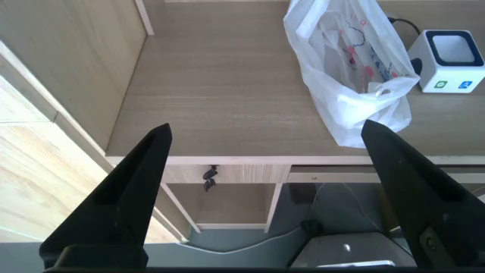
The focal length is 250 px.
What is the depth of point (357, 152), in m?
0.407
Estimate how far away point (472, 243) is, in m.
0.068
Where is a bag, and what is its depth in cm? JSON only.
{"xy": [359, 76], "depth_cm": 48.3}
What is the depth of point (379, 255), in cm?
95.7
